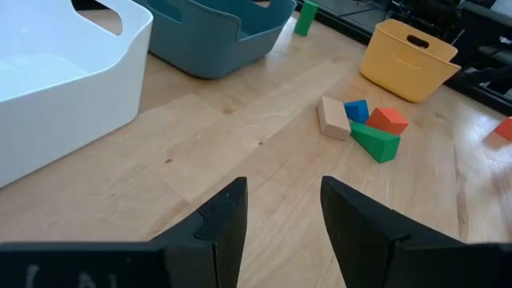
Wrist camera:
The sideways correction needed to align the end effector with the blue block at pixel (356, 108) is 4.3in to the right.
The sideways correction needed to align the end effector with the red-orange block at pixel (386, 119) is 5.3in to the right.
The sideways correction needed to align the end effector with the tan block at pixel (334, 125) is 2.8in to the right.
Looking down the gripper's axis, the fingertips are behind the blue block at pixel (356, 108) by 8.6in.
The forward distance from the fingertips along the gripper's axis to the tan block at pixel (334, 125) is 6.6in.
